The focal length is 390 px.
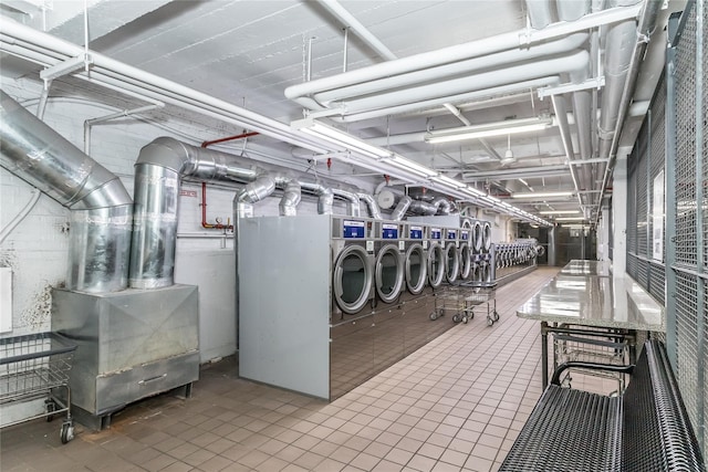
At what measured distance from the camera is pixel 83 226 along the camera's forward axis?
3.50 meters

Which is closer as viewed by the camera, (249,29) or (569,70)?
(569,70)

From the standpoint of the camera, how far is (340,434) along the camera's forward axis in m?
3.25

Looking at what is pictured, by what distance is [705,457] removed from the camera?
4.47 ft

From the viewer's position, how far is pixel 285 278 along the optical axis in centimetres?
424

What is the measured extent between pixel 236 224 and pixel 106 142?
1677 mm

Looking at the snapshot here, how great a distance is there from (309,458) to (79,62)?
304cm

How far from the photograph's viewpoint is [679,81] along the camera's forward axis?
198cm

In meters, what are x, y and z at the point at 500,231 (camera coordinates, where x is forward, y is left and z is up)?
(17.12, -6.48, 0.20)

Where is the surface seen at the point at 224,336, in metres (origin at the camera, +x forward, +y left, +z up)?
(5.29, 1.77, -1.37)

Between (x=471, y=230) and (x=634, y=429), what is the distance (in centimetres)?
737

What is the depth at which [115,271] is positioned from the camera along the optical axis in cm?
359

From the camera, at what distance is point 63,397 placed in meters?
3.55

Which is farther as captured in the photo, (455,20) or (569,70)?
(455,20)

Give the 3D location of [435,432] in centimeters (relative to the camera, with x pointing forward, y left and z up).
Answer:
(328, -69, -167)

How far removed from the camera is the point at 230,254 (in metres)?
5.37

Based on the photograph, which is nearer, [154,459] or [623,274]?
[154,459]

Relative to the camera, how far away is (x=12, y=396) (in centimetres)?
321

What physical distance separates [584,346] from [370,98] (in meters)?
4.48

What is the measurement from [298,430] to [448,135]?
3181mm

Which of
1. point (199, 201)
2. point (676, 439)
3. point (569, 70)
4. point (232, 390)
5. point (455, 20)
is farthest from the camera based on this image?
point (199, 201)

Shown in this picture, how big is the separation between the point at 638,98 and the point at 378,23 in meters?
2.24

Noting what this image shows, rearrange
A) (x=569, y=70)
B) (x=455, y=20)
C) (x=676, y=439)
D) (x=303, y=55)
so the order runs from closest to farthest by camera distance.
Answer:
1. (x=676, y=439)
2. (x=569, y=70)
3. (x=455, y=20)
4. (x=303, y=55)
